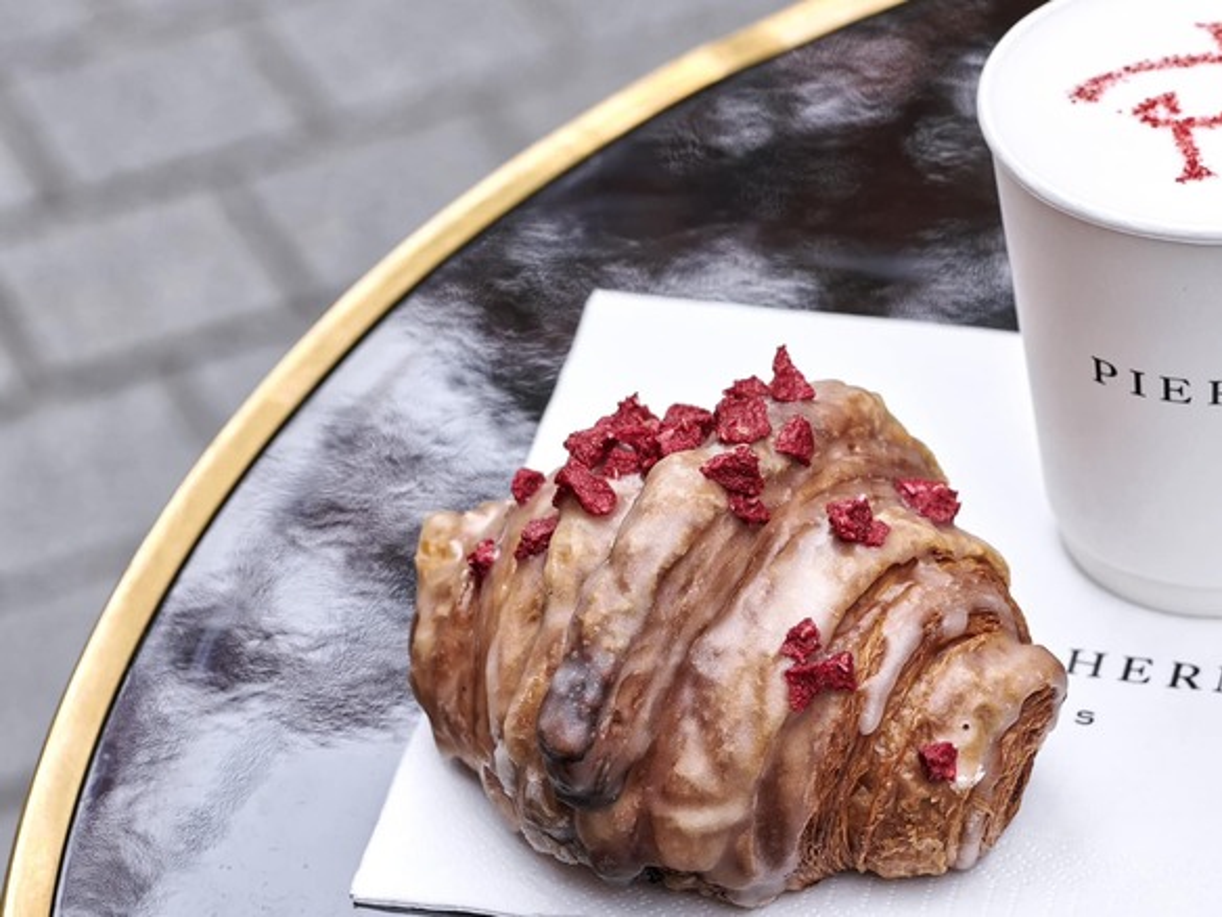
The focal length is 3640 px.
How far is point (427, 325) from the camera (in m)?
0.815
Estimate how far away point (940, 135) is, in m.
0.850
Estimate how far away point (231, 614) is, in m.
0.756
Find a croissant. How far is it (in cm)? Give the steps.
Location: (737, 652)
Endpoints: (417, 608), (1064, 696)
Size in the image = √((1064 − 417)² + (696 − 608)²) = 653 px
True size ≈ 11.8 cm
Distance from the camera = focal length × true size / size in the image = 3640 × 11.8 / 653 = 65.8 cm
